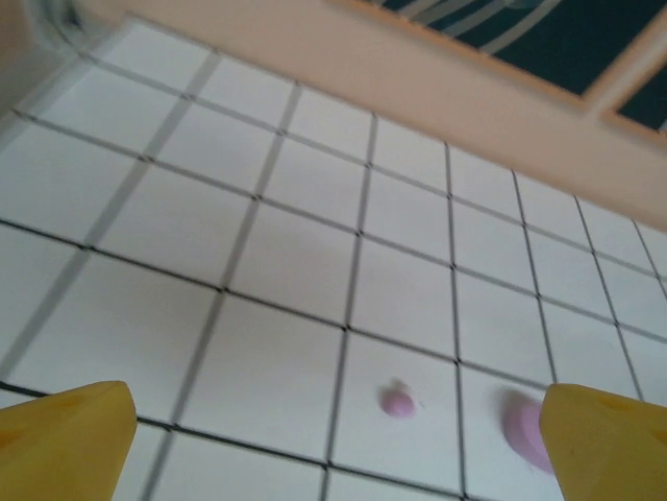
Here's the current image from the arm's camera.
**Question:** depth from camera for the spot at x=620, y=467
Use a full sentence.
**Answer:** The spot at x=620, y=467 is at a depth of 2.6 inches.

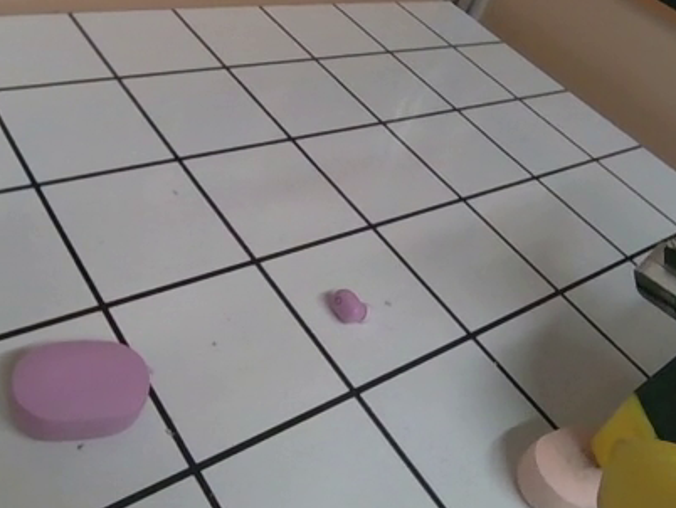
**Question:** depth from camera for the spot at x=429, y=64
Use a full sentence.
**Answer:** The spot at x=429, y=64 is at a depth of 27.1 inches.

